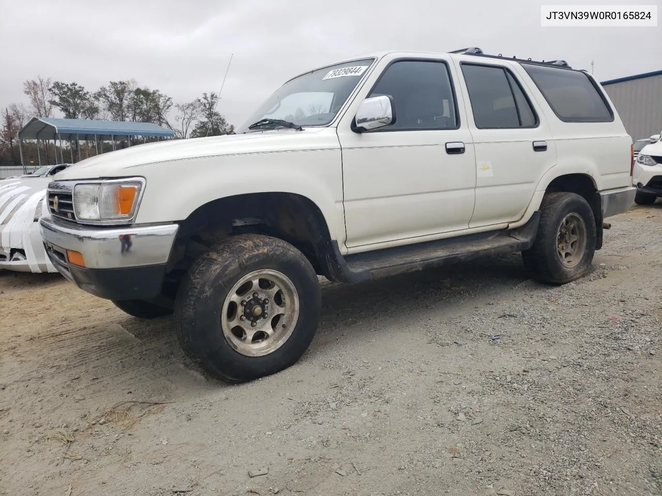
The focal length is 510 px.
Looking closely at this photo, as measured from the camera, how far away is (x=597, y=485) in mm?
1988

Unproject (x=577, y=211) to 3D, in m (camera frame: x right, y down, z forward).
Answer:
(2.30, -0.34, 4.73)

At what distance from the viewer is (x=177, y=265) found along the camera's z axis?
128 inches

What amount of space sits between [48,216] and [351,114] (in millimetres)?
2131

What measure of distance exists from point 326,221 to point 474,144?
1.51 metres

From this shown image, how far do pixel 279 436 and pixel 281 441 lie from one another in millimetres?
47

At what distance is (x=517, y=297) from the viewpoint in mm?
4488

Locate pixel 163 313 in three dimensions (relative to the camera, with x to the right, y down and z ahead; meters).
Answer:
(-1.38, 0.54, 4.18)

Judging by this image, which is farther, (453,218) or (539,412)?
(453,218)

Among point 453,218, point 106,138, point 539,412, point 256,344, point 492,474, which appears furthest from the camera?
point 106,138

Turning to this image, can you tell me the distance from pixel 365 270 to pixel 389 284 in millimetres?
1737

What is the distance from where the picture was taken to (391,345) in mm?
3496

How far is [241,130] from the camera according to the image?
423cm

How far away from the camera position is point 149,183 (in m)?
2.65

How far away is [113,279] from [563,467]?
2.29m

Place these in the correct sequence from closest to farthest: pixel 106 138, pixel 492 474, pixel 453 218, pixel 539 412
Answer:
pixel 492 474 < pixel 539 412 < pixel 453 218 < pixel 106 138

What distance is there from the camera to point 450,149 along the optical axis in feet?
12.5

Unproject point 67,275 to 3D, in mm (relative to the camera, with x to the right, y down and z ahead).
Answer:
(-1554, 163, 2992)

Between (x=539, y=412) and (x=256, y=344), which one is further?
(x=256, y=344)

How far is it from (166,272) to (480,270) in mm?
3703

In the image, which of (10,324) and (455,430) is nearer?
(455,430)

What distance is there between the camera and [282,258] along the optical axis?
306 centimetres

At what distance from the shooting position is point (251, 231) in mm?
3451
